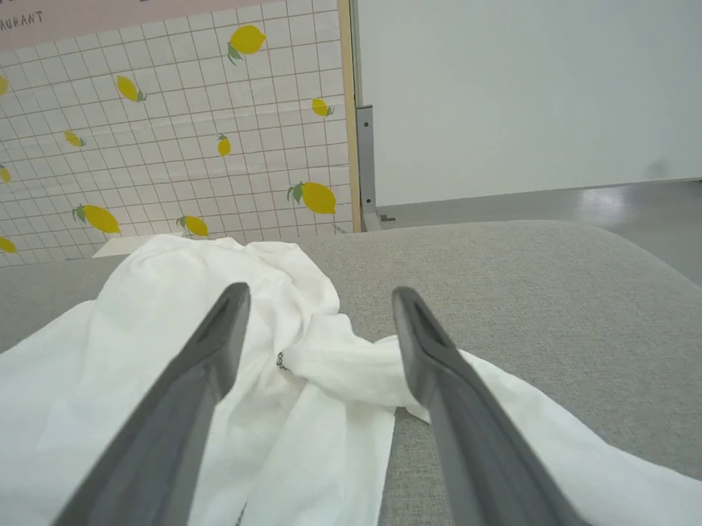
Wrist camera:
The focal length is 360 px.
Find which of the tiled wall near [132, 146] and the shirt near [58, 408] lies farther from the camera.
the tiled wall
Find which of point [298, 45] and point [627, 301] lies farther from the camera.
point [298, 45]
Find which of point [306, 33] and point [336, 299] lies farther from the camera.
point [306, 33]
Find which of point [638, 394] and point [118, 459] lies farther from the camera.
point [638, 394]
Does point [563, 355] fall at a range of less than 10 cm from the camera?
no
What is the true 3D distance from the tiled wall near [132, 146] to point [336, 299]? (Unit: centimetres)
77.8 cm
